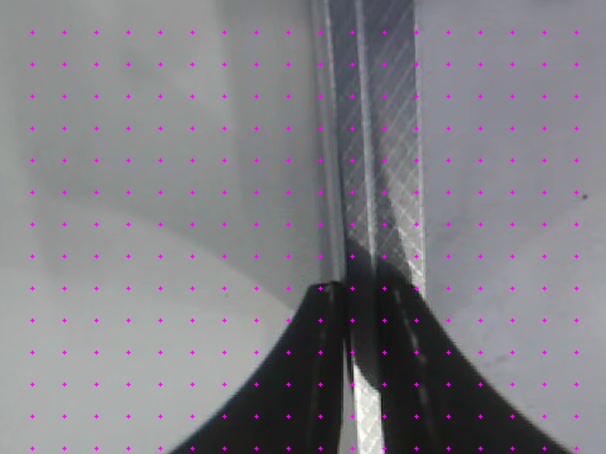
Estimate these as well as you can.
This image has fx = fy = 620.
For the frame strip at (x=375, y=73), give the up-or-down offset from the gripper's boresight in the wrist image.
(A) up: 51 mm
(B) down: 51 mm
A
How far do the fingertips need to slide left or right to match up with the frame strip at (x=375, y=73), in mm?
right: 2 mm
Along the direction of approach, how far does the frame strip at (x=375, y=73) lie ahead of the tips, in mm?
15 mm
